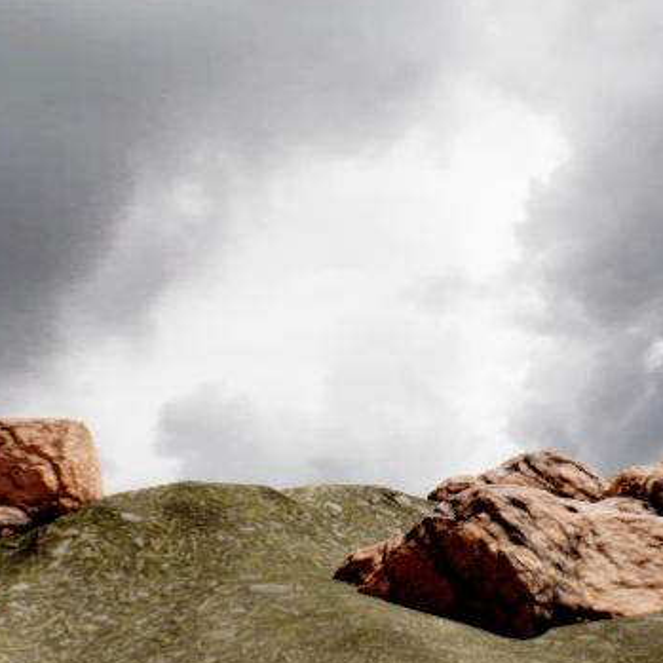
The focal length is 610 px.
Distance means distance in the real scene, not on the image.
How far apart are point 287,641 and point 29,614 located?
48.3 ft

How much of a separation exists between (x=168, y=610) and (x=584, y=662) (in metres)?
19.2

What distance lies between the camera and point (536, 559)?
24202 mm

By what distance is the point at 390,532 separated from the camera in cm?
4369

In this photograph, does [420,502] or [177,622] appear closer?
[177,622]

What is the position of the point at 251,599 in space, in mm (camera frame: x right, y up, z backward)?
(-3479, -12574, -28180)

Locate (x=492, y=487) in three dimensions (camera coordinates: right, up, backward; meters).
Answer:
(8.38, -8.24, -29.81)

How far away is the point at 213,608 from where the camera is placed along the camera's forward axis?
91.3 ft

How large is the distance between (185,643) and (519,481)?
3276cm

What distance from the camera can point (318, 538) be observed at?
3982cm

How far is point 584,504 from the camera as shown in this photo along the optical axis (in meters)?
29.9

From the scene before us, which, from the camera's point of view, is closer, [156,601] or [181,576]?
[156,601]

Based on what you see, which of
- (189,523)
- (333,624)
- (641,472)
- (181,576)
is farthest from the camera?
(189,523)

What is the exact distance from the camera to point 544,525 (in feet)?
87.5

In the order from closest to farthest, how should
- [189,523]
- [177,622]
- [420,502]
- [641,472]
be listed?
[177,622] < [641,472] < [189,523] < [420,502]

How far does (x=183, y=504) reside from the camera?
4297 cm

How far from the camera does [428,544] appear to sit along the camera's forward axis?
27.2 m

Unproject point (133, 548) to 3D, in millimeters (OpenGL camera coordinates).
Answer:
(-11050, -12879, -36794)

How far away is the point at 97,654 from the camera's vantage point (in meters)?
25.5

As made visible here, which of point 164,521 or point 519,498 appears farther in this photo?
point 164,521

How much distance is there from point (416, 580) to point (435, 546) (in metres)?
1.78

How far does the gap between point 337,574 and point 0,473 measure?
91.5ft

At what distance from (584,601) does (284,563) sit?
17193mm
